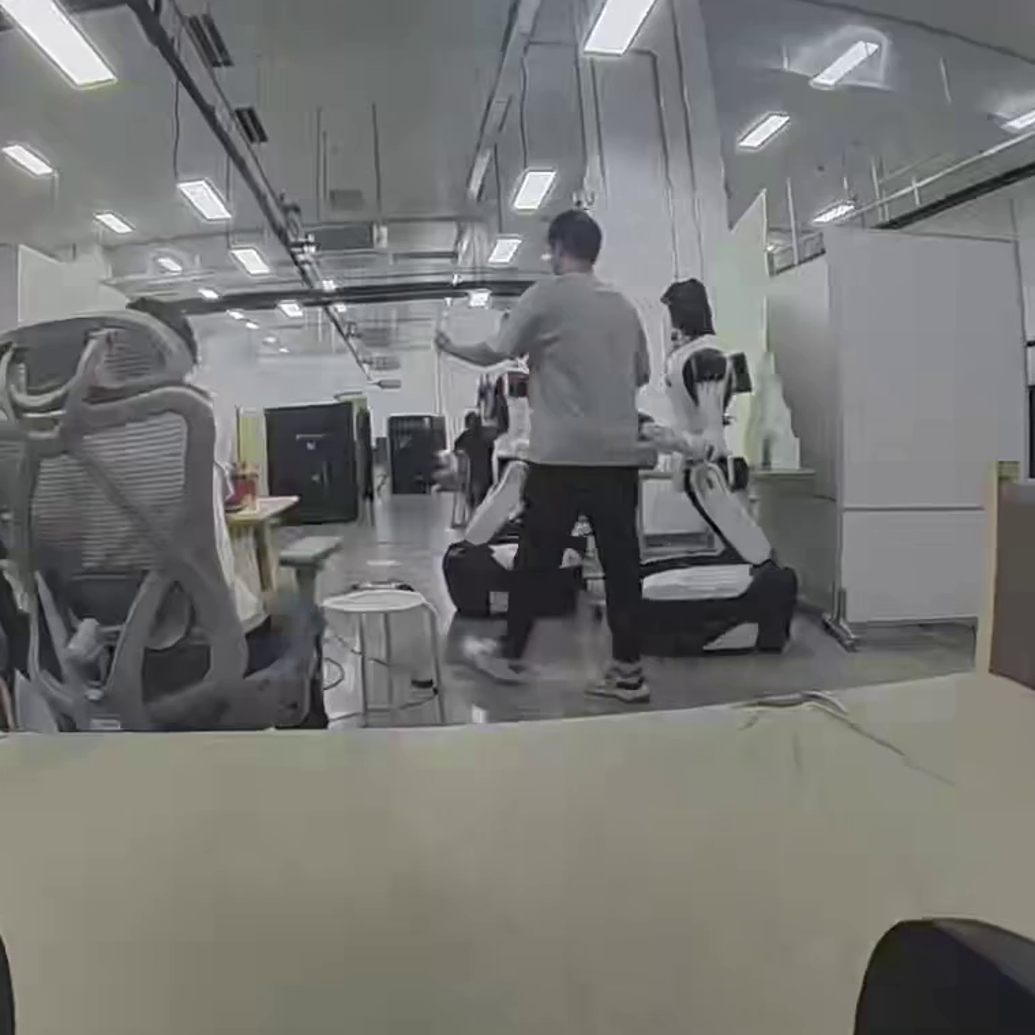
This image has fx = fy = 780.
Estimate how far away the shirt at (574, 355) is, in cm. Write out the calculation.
True size ≈ 70.1 cm
Endpoints: (574, 273), (574, 464)
Size in the image = 464 - 273 = 191 px
Distance from the camera = focal length × true size / size in the image = 780 × 70.1 / 191 = 286.3 cm
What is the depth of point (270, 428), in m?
7.237
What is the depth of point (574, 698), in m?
2.661
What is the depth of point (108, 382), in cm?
113.6
